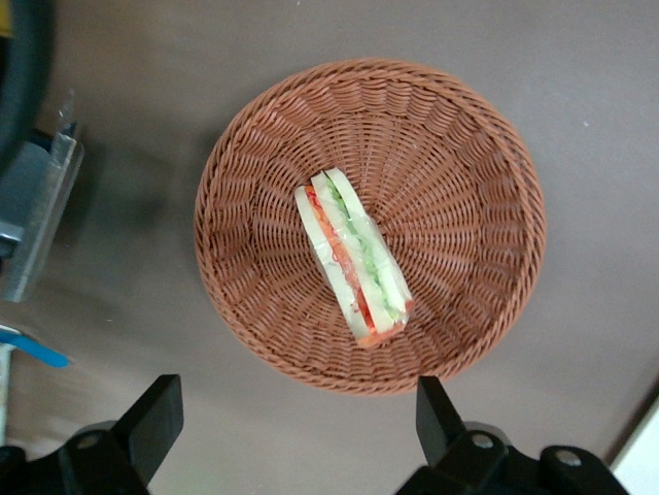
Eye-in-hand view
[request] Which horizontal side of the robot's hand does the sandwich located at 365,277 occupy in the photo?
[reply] right
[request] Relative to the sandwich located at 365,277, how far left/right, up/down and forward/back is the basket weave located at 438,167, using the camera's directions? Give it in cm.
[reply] right by 6.9 centimetres / up by 9.3 centimetres / forward by 5.9 centimetres
